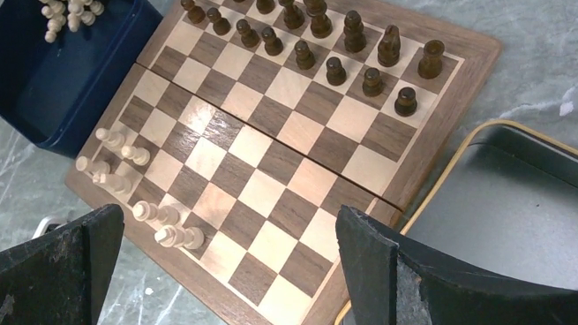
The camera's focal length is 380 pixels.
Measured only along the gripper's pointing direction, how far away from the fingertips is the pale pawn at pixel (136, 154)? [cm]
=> Approx. 14.9 cm
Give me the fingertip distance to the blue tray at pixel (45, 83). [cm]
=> Approx. 41.2 cm
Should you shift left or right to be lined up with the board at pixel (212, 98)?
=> Left
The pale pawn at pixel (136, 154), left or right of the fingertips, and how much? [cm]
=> 9.1 cm left
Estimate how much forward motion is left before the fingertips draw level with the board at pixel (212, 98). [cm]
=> Approx. 19.0 cm
